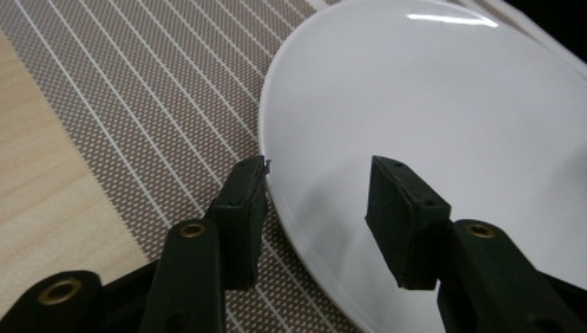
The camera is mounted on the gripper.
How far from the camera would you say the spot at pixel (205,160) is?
roughly 132 mm
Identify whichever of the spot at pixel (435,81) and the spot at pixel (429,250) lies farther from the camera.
the spot at pixel (435,81)
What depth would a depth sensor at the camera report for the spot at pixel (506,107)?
roughly 176 mm
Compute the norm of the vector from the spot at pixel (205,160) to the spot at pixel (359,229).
roughly 71 mm
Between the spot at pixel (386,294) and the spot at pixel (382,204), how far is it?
roughly 31 mm
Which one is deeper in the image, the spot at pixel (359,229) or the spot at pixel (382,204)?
the spot at pixel (359,229)
